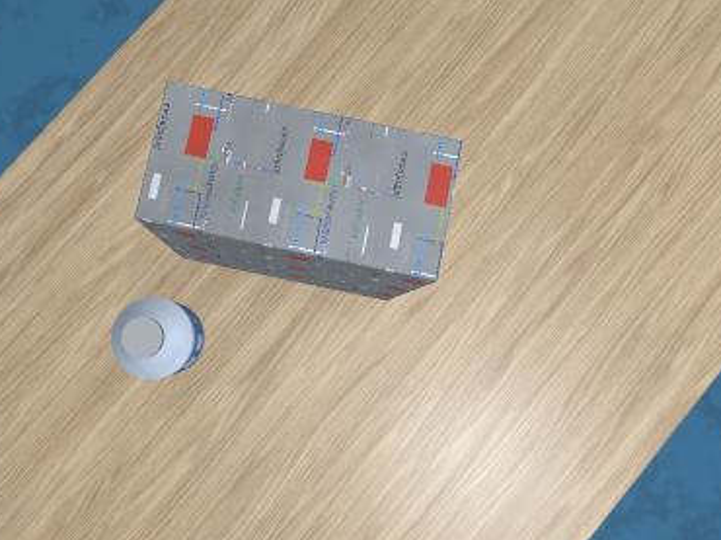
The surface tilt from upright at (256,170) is 90 degrees.
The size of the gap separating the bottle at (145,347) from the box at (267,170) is 1.6 in.
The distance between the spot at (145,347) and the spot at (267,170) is 6.9 in.
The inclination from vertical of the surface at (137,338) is 90 degrees.
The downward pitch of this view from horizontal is 83 degrees.
